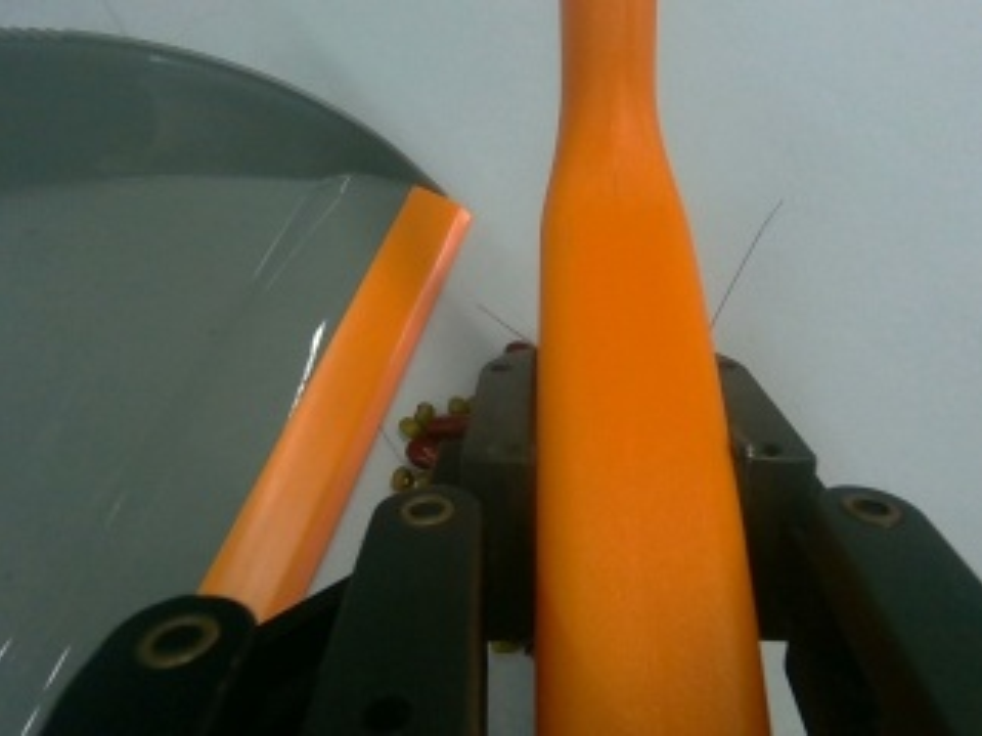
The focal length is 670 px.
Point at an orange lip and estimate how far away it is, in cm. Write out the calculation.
Location: (345, 415)
Endpoints: (308, 386), (378, 423)
Size in pixels = sqrt((378 - 308)^2 + (423 - 386)^2) = 79 px
True size ≈ 1.8 cm
Distance from the camera = focal length * true size / size in pixels = 670 * 1.8 / 79 = 15.3 cm
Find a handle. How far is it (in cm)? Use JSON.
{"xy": [627, 461], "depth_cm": 7.7}
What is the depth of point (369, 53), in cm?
21.2
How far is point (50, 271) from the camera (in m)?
0.159
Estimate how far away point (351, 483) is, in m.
0.140
